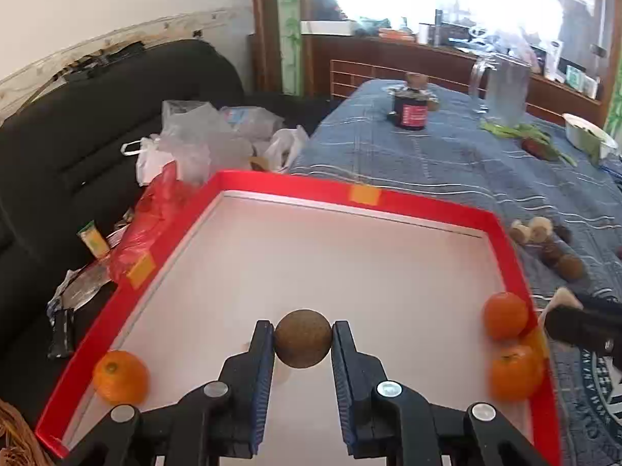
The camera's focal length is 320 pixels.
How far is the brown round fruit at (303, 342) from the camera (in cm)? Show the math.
Physical size ≈ 2.2 cm
Edge pixels: (303, 309), (303, 368)
Apparent size = 368 - 309 = 59 px
Depth = focal length × physical size / apparent size = 320 × 2.2 / 59 = 11.9 cm
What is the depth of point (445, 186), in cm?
32.0
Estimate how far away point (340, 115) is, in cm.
46.0
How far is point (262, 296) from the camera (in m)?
0.203
